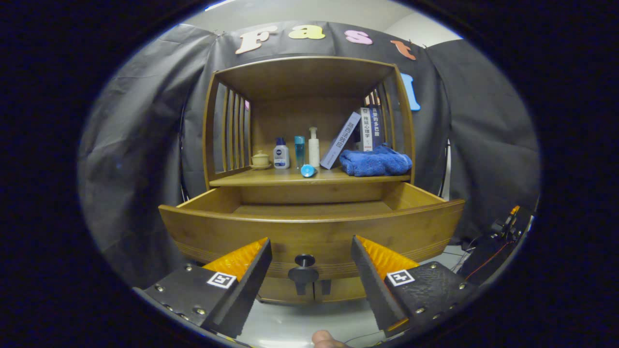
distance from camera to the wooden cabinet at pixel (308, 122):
67.0 centimetres
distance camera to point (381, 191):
49.0 centimetres
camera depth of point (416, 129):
70.4 centimetres
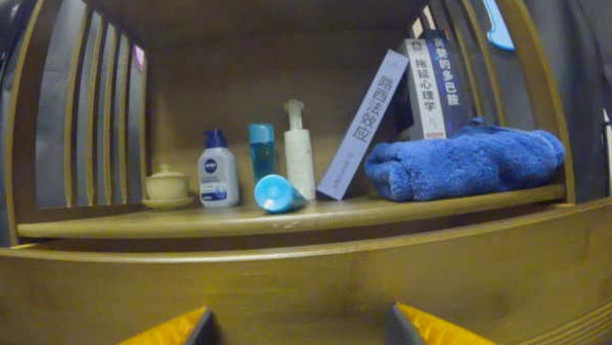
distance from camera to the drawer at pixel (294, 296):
15.0 centimetres
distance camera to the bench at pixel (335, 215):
24.6 centimetres
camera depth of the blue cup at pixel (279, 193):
27.1 centimetres
